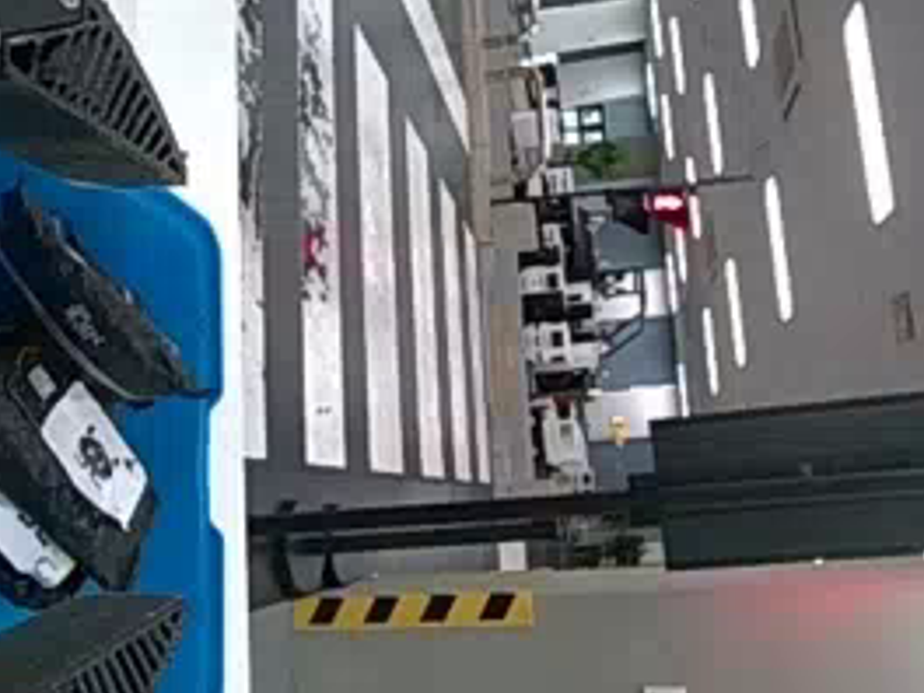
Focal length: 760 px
### To lose sight of the grey-banded black packet at (96, 320) as quickly as possible by panning, which way should the camera go, right or left?
Right.

### If the wrist turned the camera toward the grey-banded black packet at (96, 320), would it be turning left or right?
Left.

